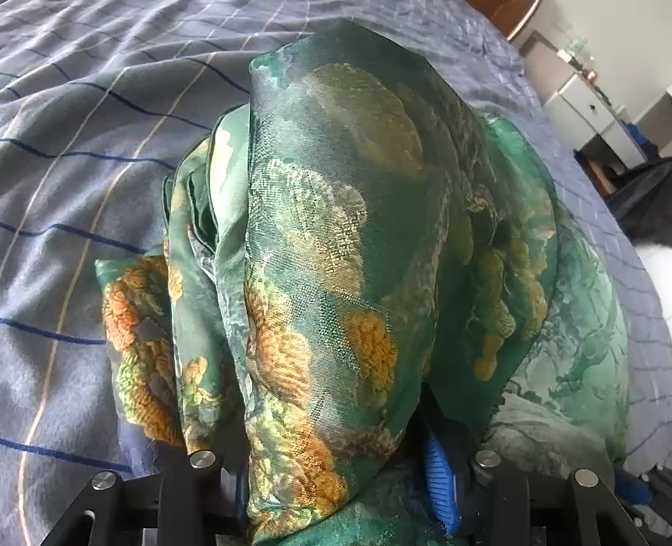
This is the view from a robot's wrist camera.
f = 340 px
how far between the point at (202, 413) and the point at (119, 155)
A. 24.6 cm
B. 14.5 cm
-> B. 14.5 cm
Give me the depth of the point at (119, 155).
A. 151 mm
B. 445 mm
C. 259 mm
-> A. 151 mm
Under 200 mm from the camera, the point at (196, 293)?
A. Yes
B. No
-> A. Yes
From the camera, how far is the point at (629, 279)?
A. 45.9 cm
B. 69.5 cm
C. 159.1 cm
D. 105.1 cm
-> A. 45.9 cm
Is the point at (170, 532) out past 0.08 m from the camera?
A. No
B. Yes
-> A. No
